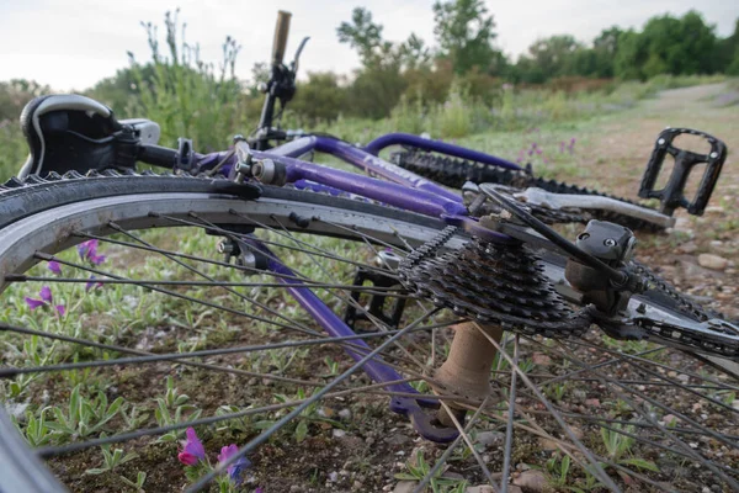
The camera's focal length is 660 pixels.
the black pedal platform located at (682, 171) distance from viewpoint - 0.72 m
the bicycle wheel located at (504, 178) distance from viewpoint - 0.98 m
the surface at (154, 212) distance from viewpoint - 0.52 m
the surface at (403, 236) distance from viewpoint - 0.62 m
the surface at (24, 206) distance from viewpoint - 0.43 m
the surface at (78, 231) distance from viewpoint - 0.46 m
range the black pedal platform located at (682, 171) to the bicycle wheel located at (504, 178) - 0.29 m
